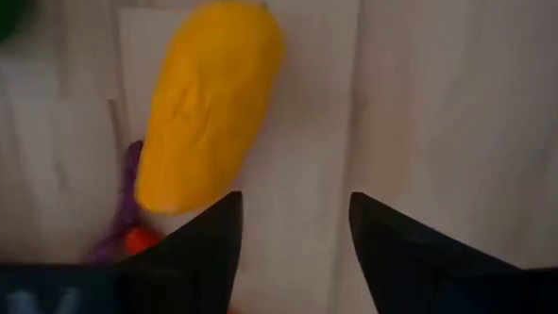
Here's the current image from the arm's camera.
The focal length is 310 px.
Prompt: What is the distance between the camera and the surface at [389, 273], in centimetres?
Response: 8.0 cm

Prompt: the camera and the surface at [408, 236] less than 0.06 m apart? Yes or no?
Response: no

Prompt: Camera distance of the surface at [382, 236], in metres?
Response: 0.082 m

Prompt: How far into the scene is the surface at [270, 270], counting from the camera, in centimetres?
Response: 22.6 cm

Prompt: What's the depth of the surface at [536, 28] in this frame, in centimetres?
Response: 18.3 cm

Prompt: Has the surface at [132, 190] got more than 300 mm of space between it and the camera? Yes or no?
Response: no

